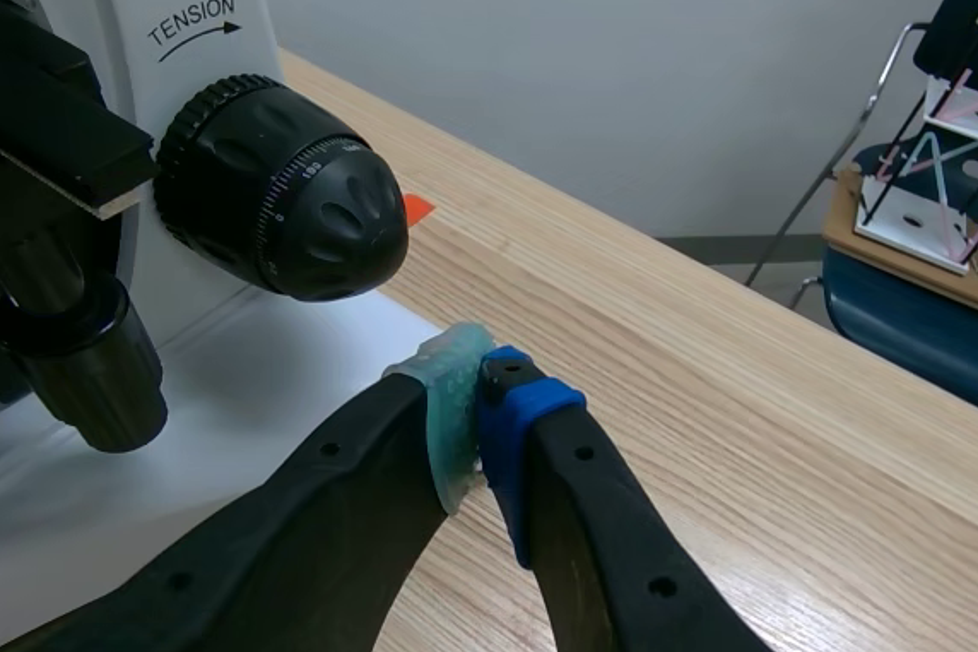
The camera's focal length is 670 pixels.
**Question:** Can I get the width of the larger black ribbed knob?
A. 5.4 inches
B. 11.1 inches
C. 1.3 inches
D. 2.7 inches
**Answer:** D

